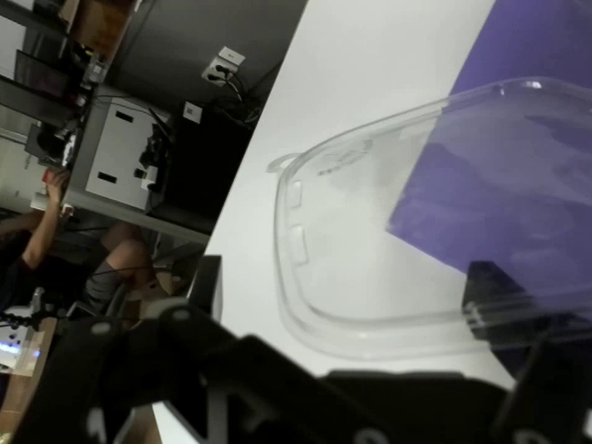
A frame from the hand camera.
In terms of distance to the camera, between the surface at x=433, y=415 and the surface at x=61, y=224 the larger belongs to the surface at x=61, y=224.
The real-world distance between the surface at x=387, y=412 and the surface at x=76, y=150 is approximately 2.22 meters.
Compared with the surface at x=387, y=412, the surface at x=129, y=126 is farther from the lens by 2.00 meters.
Of the two, the surface at x=156, y=333 and the surface at x=76, y=150, the one nearest the camera is the surface at x=156, y=333.
The range from the camera to the surface at x=23, y=187 is 3.60 meters.
From the surface at x=61, y=224 to the surface at x=433, y=415 it is 2.39 meters.
The actual distance between the surface at x=156, y=333 and the surface at x=129, y=126 is close to 2.17 meters.
